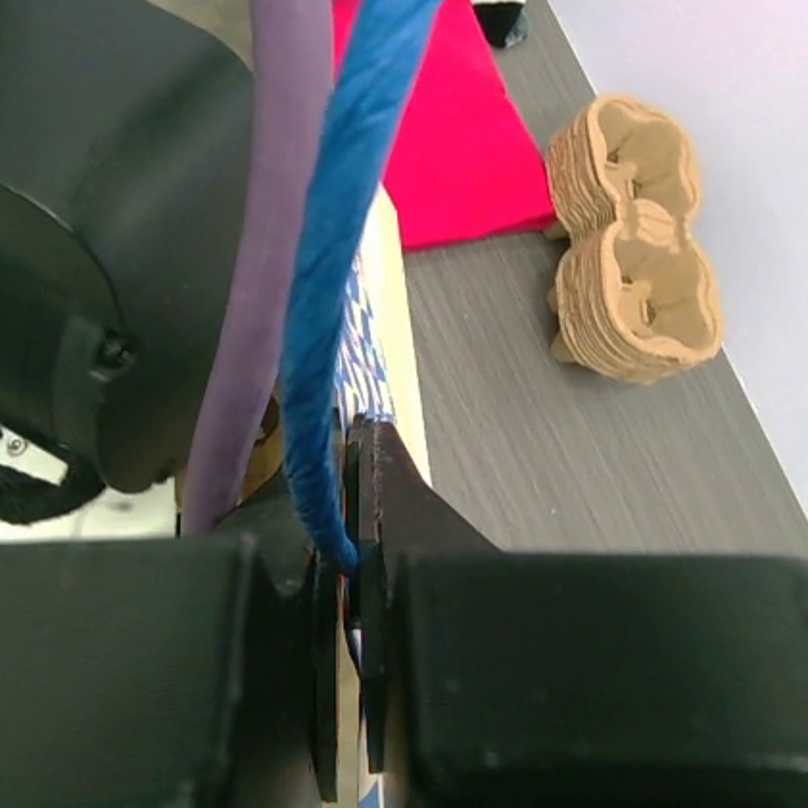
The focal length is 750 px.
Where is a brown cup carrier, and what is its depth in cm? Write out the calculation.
Pixel: (641, 189)
Edges: (627, 95), (638, 381)
Span in pixels = √((638 − 627)² + (381 − 95)²) = 286 px
True span ≈ 22.0 cm
Distance = focal length × true span ÷ span in pixels = 750 × 22.0 ÷ 286 = 57.7 cm
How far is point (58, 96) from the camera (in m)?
0.09
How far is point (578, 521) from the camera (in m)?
0.55
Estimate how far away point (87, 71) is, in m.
0.09
